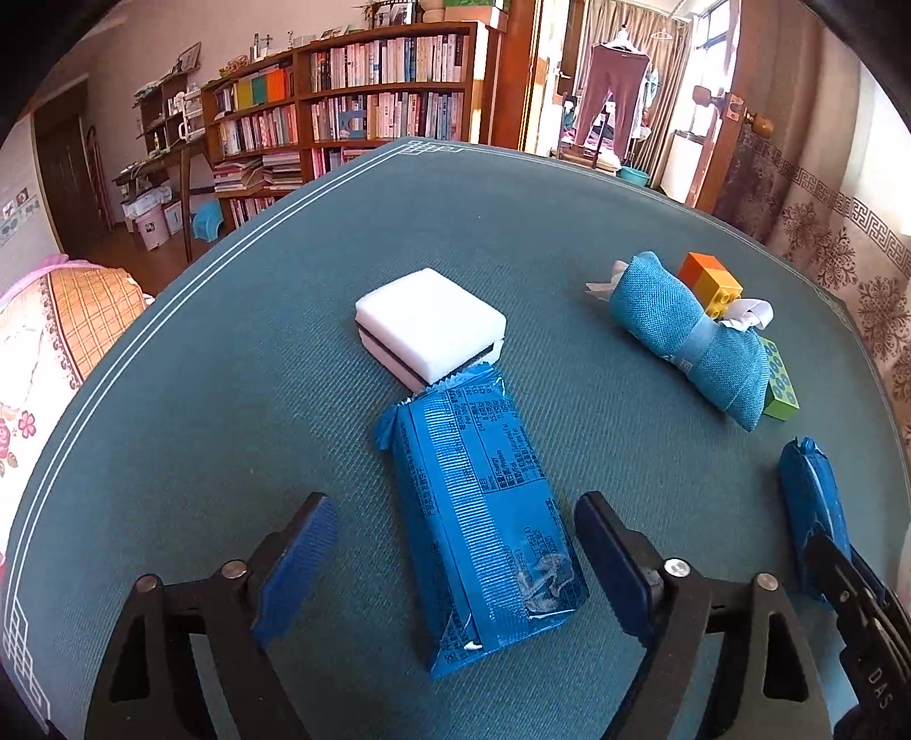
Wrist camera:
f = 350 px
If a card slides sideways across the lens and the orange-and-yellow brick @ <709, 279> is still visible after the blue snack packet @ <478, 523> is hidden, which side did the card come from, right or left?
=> left
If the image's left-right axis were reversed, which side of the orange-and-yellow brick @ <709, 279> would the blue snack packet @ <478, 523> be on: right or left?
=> right
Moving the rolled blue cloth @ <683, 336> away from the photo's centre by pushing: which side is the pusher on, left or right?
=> left
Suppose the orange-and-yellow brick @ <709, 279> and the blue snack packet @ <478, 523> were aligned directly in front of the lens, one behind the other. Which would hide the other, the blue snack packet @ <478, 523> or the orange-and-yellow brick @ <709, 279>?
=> the blue snack packet
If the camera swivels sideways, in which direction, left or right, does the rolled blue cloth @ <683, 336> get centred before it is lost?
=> right
